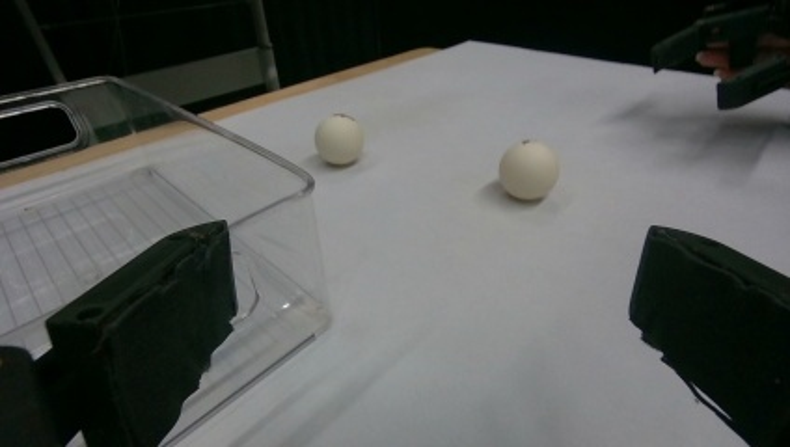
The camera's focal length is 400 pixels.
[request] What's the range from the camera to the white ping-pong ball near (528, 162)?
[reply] 0.260 m
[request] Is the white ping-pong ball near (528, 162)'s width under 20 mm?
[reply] No
